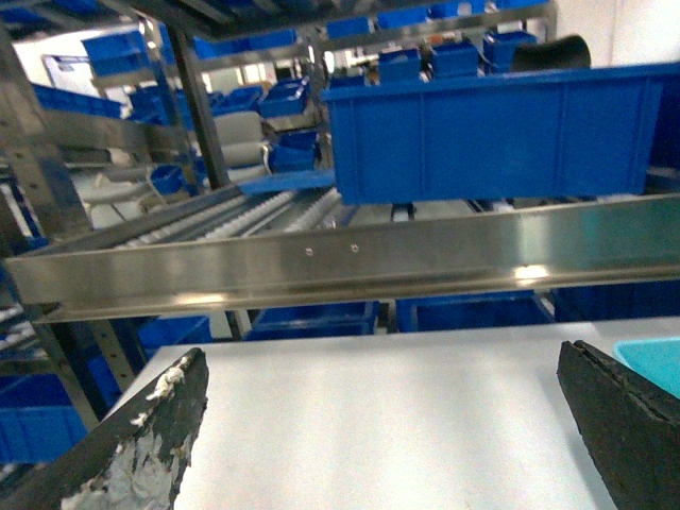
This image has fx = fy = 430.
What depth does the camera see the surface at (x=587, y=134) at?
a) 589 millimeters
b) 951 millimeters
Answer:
a
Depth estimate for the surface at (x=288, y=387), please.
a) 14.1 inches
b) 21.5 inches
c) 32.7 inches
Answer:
b
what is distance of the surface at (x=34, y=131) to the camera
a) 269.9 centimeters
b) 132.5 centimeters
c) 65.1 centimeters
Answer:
c
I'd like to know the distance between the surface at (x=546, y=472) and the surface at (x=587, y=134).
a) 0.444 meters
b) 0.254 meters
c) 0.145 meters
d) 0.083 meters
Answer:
a
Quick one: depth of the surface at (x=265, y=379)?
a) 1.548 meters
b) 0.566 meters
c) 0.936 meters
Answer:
b
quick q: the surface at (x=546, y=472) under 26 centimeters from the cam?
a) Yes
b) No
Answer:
b
